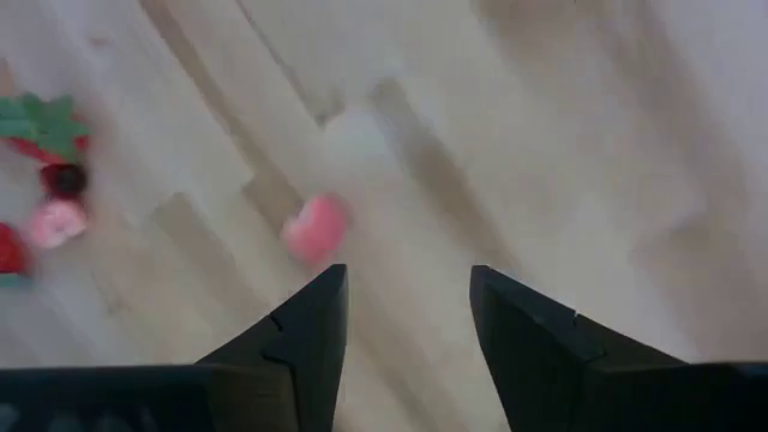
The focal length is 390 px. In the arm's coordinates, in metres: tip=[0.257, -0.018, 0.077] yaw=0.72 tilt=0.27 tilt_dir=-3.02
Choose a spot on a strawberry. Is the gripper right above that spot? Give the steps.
Strawberry: at (43, 130)
Spot straight below the gripper: (444, 219)
Offset right in the image ≈ -0.210 m
Offset up in the image ≈ 0.044 m
Image right, in the arm's axes = (cos(yaw), sin(yaw)) = (cos(0.72), sin(0.72)) = (0.752, 0.659)
Image up, in the arm's axes = (-sin(yaw), cos(yaw)) = (-0.659, 0.752)
Move = offset right · image right + offset up · image up = -0.210 · (0.752, 0.659) + 0.044 · (-0.659, 0.752) = (-0.187, -0.105) m
New position = tip + move = (0.257, -0.018) + (-0.187, -0.105) = (0.070, -0.123) m
Length of the move = √((-0.187)² + (-0.105)²) = 0.214 m
Lined up (within 0.02 m)? 0.214 ≥ 0.02, so no
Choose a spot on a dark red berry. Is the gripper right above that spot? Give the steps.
Dark red berry: at (65, 178)
Spot straight below the gripper: (444, 219)
Offset right in the image ≈ -0.209 m
Offset up in the image ≈ 0.017 m
Image right, in the arm's axes = (cos(yaw), sin(yaw)) = (cos(0.72), sin(0.72)) = (0.752, 0.659)
Image up, in the arm's axes = (-sin(yaw), cos(yaw)) = (-0.659, 0.752)
Move = offset right · image right + offset up · image up = -0.209 · (0.752, 0.659) + 0.017 · (-0.659, 0.752) = (-0.168, -0.125) m
New position = tip + move = (0.257, -0.018) + (-0.168, -0.125) = (0.089, -0.143) m
Length of the move = √((-0.168)² + (-0.125)²) = 0.209 m
Lined up (within 0.02 m)? 0.209 ≥ 0.02, so no
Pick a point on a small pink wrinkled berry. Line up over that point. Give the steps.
Small pink wrinkled berry: at (60, 221)
Spot straight below the gripper: (444, 219)
Offset right in the image ≈ -0.227 m
Offset up in the image ≈ -0.010 m
Image right, in the arm's axes = (cos(yaw), sin(yaw)) = (cos(0.72), sin(0.72)) = (0.752, 0.659)
Image up, in the arm's axes = (-sin(yaw), cos(yaw)) = (-0.659, 0.752)
Move = offset right · image right + offset up · image up = -0.227 · (0.752, 0.659) + (-0.010) · (-0.659, 0.752) = (-0.164, -0.157) m
New position = tip + move = (0.257, -0.018) + (-0.164, -0.157) = (0.093, -0.175) m
Length of the move = √((-0.164)² + (-0.157)²) = 0.227 m
Lined up to begin with (within 0.02 m)? 0.227 ≥ 0.02, so no
